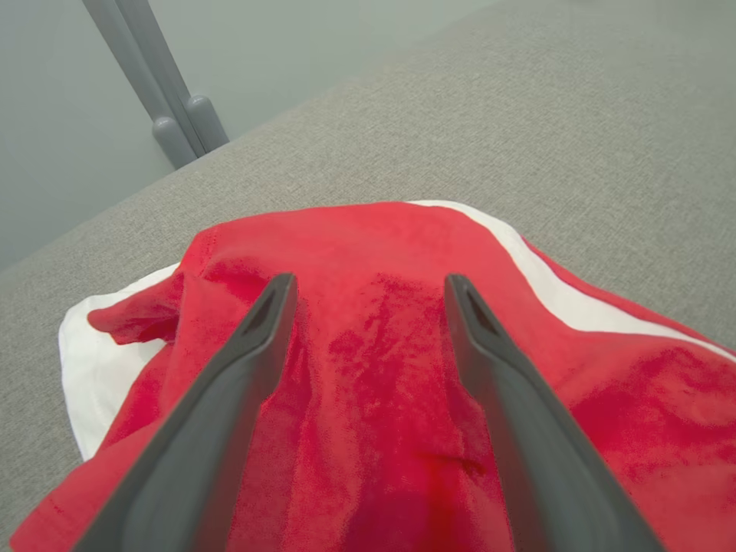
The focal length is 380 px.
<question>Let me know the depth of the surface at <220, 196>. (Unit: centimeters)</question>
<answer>23.0 centimeters.</answer>
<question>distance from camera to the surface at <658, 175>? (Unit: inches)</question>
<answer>9.9 inches.</answer>
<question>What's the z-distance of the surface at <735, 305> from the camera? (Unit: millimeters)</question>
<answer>202 millimeters.</answer>
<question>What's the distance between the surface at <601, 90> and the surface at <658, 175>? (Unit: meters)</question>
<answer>0.098 meters.</answer>
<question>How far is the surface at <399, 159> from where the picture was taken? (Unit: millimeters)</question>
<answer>266 millimeters.</answer>
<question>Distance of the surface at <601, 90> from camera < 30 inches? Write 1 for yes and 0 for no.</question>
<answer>1</answer>
